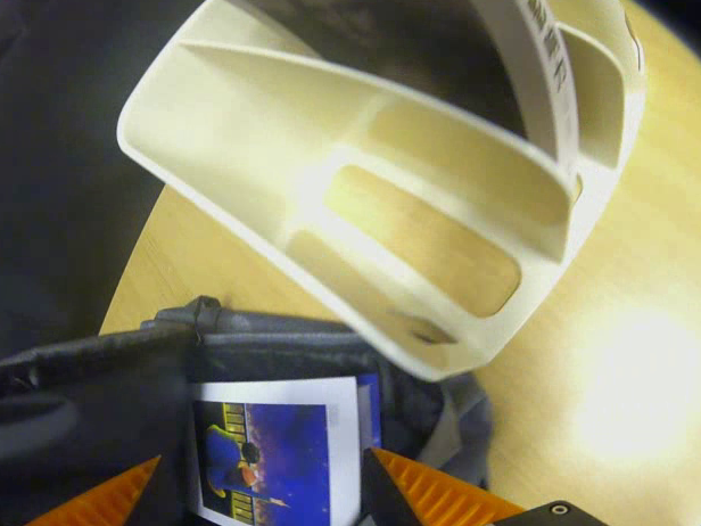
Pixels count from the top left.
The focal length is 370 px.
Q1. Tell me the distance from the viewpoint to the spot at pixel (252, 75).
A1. I'd estimate 8.3 in.

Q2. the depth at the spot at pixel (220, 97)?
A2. 8.4 in.

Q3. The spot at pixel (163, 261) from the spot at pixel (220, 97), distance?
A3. I get 12.1 in.

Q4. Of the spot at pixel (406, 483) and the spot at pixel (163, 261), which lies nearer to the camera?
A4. Closer: the spot at pixel (406, 483)

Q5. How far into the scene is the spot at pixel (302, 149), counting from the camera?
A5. Estimated at 11.3 in.

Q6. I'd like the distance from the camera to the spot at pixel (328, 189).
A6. 12.1 in, roughly.

